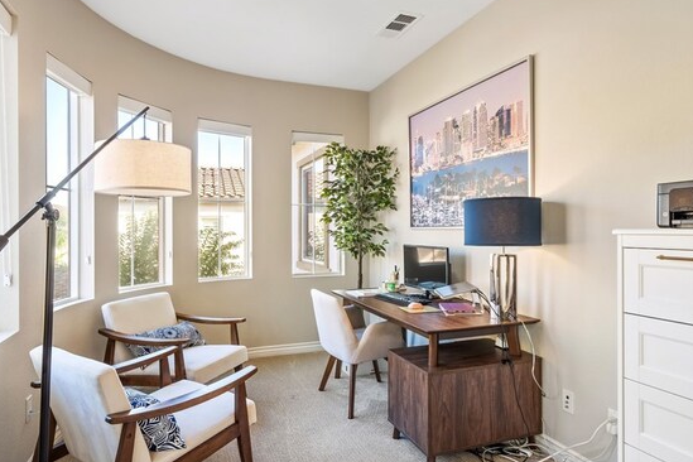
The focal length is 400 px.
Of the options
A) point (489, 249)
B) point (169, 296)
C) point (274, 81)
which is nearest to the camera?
point (489, 249)

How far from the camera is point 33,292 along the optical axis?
2.16 m

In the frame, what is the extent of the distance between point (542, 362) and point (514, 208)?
3.15 feet

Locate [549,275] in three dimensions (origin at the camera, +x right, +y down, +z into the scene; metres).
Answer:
(1.20, 0.27, 2.40)

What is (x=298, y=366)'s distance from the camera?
3856mm

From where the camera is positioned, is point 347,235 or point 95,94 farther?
point 347,235

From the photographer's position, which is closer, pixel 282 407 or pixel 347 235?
pixel 282 407

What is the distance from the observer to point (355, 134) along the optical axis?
454cm

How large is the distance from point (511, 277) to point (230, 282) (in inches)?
105

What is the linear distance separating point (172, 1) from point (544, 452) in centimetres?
371

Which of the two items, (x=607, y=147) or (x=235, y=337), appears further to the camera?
(x=235, y=337)

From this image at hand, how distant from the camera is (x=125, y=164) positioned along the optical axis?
2140mm

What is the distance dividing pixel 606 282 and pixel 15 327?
3013mm

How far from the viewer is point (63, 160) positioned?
2.68 metres

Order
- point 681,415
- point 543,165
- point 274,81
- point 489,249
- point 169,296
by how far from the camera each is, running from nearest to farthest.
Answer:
point 681,415 < point 543,165 < point 489,249 < point 169,296 < point 274,81

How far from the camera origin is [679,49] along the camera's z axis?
1.78 m

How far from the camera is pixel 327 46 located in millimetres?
3377

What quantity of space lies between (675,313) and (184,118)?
374 centimetres

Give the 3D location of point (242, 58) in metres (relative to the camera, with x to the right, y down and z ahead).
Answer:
(-0.94, -1.57, 3.61)

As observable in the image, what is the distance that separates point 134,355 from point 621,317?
288cm

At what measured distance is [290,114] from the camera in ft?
14.0

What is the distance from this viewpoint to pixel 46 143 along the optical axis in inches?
91.4

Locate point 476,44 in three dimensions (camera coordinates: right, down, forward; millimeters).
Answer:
(947, -1360, 2939)
